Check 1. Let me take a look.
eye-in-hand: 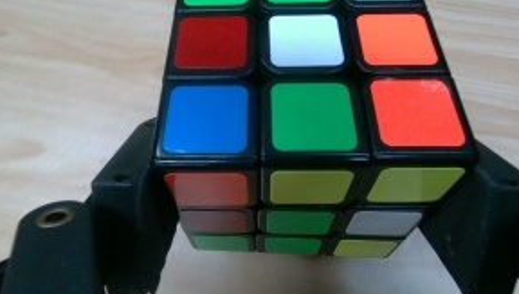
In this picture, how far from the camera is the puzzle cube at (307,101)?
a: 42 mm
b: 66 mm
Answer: b
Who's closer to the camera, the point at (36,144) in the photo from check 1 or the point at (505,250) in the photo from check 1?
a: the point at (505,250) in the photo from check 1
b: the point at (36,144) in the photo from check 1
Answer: a
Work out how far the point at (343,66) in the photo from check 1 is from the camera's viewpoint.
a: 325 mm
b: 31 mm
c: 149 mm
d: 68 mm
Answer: d
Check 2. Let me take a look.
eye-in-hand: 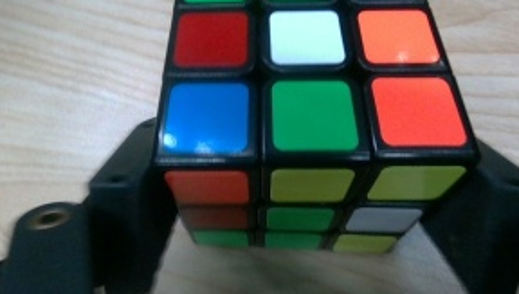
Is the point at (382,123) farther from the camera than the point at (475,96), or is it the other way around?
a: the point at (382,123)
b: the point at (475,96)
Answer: b
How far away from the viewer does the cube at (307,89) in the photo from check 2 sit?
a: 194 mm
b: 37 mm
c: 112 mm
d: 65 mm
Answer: d
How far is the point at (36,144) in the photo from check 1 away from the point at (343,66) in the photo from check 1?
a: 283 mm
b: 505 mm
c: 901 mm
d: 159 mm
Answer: d
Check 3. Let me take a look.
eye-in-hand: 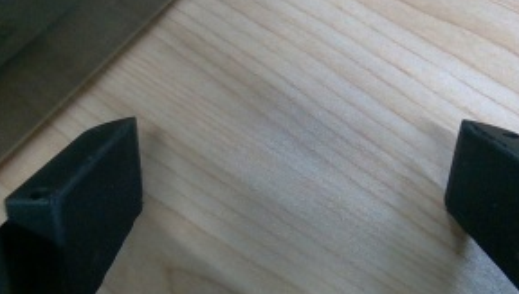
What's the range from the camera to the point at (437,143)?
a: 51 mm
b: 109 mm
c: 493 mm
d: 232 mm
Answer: b
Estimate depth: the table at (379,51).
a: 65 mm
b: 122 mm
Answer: b
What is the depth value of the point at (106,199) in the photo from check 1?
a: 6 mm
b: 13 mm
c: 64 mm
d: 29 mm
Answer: c
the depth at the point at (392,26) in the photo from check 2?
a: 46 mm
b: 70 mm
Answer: b
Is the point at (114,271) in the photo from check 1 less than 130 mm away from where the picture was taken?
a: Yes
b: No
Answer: a
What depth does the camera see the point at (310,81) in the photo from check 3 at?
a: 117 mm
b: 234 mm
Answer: a
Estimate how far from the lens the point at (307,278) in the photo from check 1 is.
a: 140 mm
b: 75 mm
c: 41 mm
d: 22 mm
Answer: a
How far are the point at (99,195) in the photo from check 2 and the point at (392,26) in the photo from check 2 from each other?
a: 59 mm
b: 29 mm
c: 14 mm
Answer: a
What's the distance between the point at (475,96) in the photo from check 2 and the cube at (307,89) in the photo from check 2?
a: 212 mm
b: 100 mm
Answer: b
